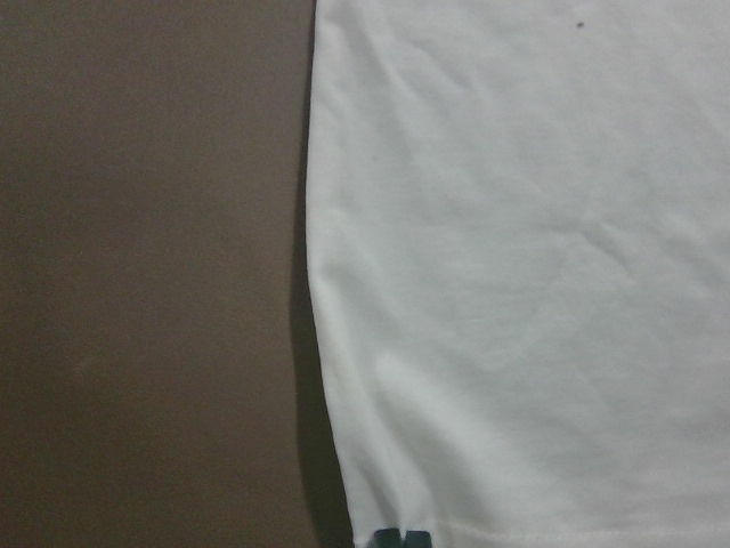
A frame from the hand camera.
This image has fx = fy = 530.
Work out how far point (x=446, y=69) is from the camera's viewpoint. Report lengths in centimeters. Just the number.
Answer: 19.1
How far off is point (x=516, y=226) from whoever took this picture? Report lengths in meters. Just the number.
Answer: 0.186
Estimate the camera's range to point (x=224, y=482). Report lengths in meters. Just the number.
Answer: 0.166
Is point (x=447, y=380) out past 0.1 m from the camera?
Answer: yep
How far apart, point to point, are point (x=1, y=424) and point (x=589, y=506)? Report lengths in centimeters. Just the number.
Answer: 18.8
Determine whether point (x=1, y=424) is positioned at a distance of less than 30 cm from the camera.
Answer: yep
